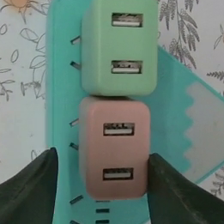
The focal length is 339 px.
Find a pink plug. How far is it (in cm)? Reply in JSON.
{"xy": [116, 149], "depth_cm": 13.3}
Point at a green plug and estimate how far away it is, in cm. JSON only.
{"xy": [118, 45], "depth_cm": 12.9}
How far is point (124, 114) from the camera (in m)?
0.132
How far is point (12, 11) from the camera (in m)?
0.189
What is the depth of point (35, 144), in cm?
20.1
